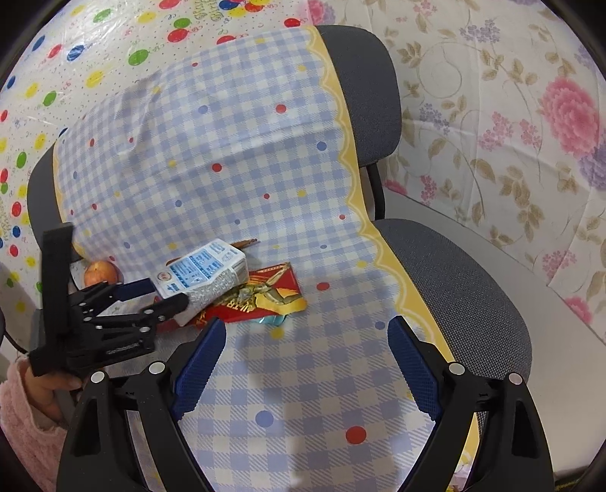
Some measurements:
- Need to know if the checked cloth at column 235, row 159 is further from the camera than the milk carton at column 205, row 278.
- Yes
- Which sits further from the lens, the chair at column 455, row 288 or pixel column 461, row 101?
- Pixel column 461, row 101 is further.
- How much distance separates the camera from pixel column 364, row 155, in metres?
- Looks like 0.330 m.
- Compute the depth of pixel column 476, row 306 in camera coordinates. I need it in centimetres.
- That's 18.8 cm.
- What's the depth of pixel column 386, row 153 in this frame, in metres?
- Looks like 0.332 m.
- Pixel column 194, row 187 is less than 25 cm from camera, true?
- No
